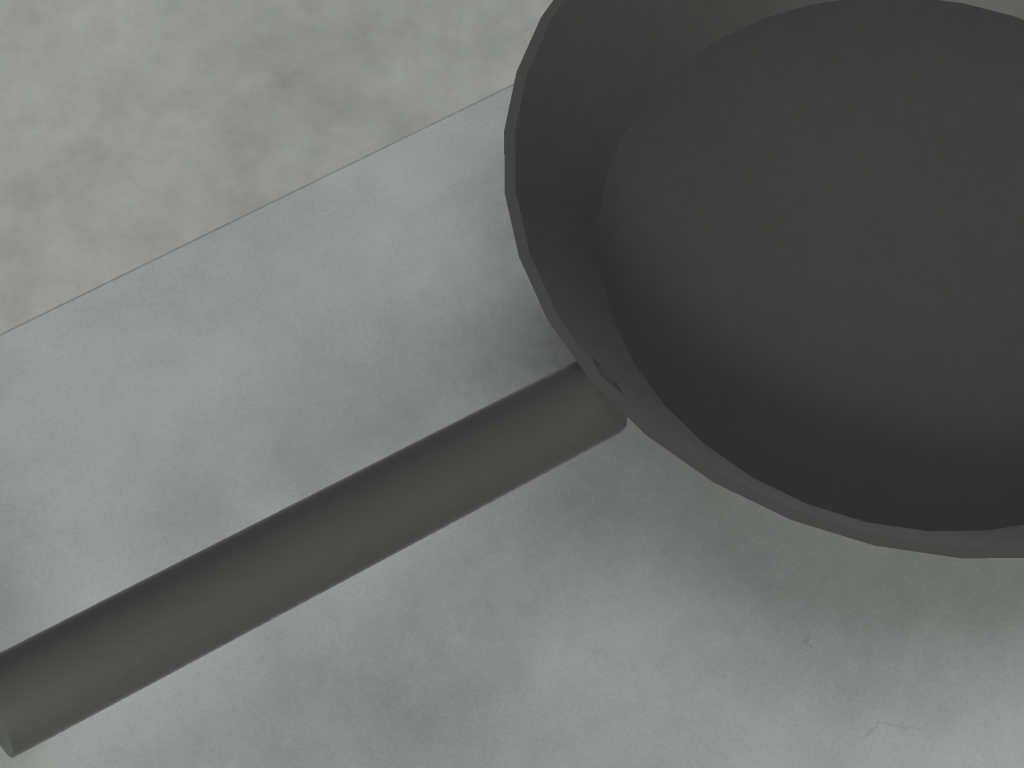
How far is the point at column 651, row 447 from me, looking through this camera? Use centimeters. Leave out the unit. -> 52.7
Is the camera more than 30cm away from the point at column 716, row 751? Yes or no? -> Yes.
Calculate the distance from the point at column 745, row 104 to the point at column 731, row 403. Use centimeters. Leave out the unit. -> 10.4
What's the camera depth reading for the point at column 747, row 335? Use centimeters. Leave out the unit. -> 54.0
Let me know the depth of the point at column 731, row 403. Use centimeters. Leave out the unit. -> 52.9
